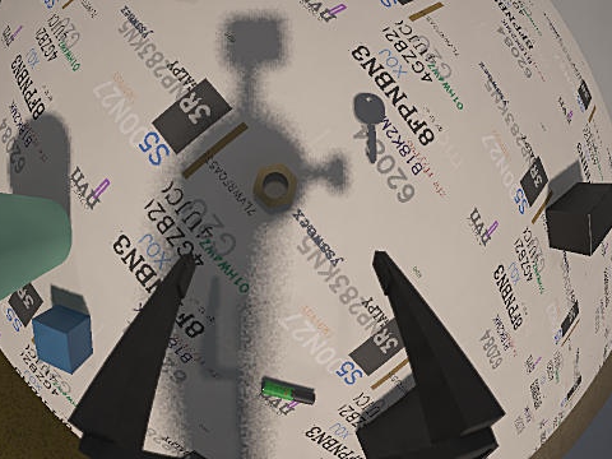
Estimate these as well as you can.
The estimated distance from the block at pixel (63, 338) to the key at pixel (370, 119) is 27 centimeters.
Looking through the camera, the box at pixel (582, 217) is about 18 centimeters away.
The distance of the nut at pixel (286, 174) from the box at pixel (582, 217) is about 28 centimeters.
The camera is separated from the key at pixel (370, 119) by 19 centimeters.
